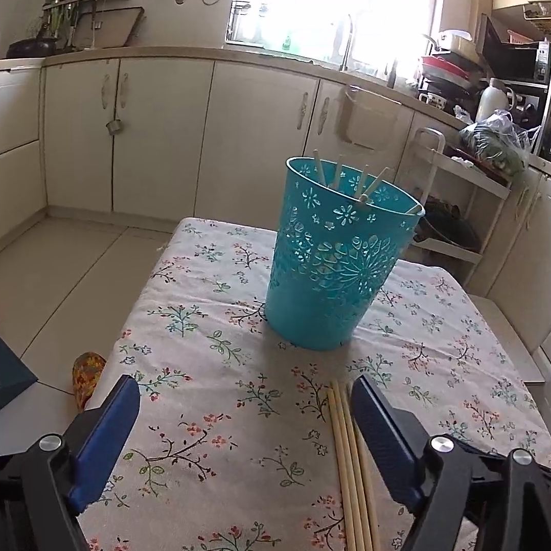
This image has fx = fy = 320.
Query: For a two-finger grasp, how wide is the teal basket? I need it in centimeters. Number only.
Result: 10
